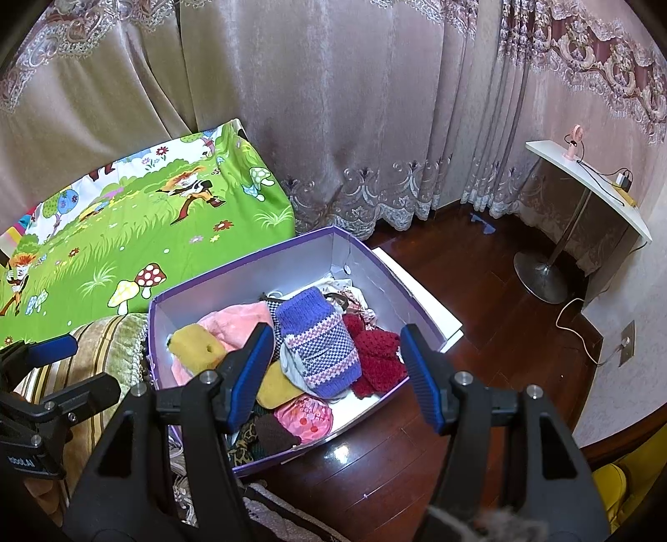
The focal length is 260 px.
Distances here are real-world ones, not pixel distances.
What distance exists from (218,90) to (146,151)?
0.301 metres

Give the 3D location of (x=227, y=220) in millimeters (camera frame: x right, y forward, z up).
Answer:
(-187, 408, 66)

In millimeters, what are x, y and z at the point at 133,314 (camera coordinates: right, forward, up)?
(-269, 256, -73)

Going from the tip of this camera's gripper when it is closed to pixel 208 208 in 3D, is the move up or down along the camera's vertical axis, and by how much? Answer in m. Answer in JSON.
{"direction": "up", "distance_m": 0.133}

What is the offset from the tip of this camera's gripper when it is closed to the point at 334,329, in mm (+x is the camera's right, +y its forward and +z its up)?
(-4, 164, -46)

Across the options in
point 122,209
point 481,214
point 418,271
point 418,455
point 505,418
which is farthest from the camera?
point 481,214

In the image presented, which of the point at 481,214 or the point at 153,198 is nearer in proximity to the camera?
the point at 153,198

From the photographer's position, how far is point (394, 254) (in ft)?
4.127

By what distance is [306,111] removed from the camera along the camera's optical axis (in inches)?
27.42

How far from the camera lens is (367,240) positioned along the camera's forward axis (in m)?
1.299

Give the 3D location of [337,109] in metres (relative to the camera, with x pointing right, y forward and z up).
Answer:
(0.002, 0.733, 0.487)

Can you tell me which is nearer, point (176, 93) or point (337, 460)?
point (176, 93)

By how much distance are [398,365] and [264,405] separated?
0.166 metres

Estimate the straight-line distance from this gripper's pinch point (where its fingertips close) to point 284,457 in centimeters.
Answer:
16.5

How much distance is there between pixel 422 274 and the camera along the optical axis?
3.897 feet

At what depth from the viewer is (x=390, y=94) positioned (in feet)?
2.373

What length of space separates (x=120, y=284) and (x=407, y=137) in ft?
3.245

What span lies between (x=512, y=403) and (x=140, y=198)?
0.718 metres

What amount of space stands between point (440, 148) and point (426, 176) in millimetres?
159

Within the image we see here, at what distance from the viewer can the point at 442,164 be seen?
1145mm

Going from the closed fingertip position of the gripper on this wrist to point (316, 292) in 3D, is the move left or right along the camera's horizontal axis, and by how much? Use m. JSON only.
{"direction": "left", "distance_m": 0.026}

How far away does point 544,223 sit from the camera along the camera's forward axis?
1253mm

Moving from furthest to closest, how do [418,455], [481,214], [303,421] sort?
[481,214] > [418,455] > [303,421]

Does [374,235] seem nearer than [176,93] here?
No

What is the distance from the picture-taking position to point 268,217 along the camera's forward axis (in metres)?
0.410

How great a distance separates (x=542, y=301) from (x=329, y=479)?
130.2 cm

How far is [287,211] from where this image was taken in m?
0.423
